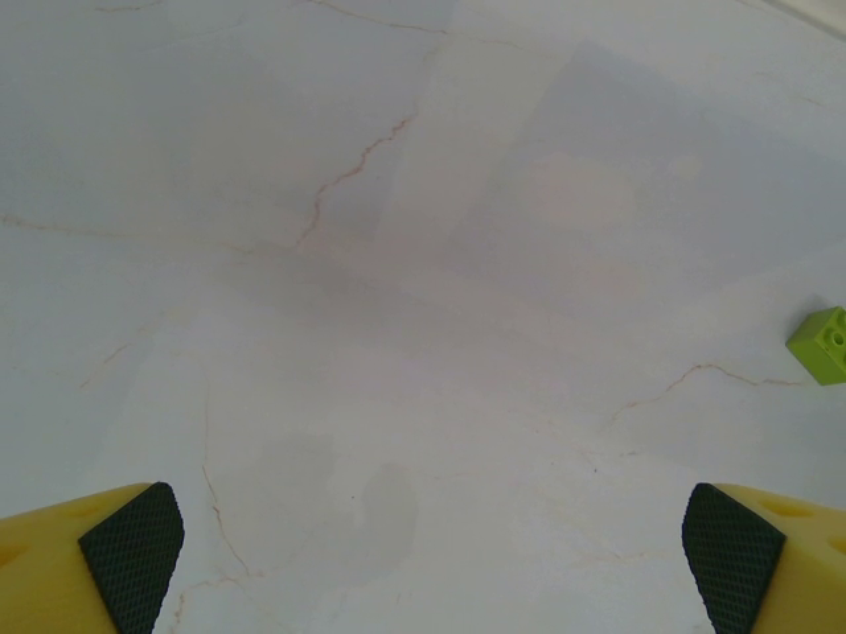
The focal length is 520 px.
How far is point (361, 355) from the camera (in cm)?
24.1
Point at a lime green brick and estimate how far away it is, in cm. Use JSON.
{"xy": [817, 344], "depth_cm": 28.5}
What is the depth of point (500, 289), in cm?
26.6
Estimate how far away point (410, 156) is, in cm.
27.5
